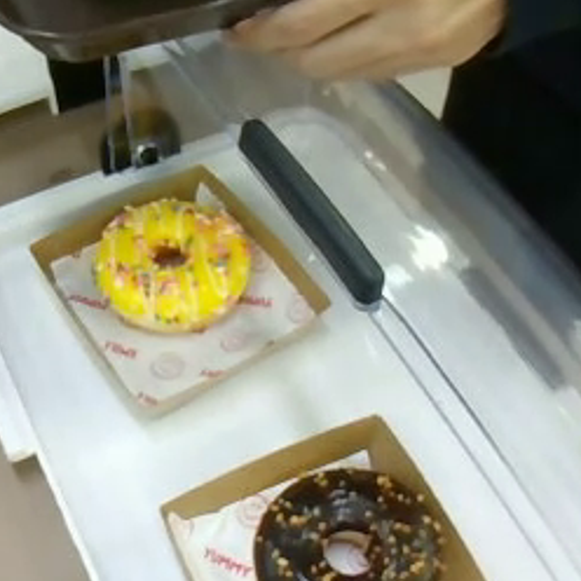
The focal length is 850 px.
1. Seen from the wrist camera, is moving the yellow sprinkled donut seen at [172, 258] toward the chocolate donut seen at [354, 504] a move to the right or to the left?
Right.
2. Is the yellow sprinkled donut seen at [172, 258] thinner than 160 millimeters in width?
Yep.
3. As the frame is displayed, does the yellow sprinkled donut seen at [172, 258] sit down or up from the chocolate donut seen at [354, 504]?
Up.
